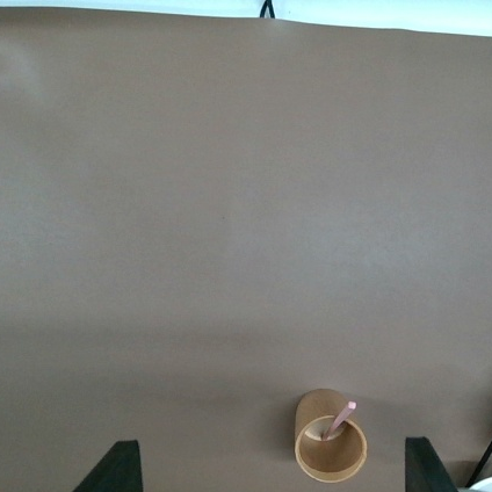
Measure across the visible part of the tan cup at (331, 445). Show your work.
Real span ≈ 12.2 cm
Edge pixels: (331, 390), (331, 482)
Span in pixels = 482 − 390 = 92 px
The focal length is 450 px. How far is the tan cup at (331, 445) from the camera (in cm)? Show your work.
Depth = focal length × real span / span in pixels = 450 × 12.2 / 92 = 59.7 cm
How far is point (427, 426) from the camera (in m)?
0.644
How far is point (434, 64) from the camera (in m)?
0.635
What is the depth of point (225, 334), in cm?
63.6
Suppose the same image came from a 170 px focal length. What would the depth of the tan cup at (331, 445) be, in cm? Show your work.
Depth = focal length × real span / span in pixels = 170 × 12.2 / 92 = 22.5 cm
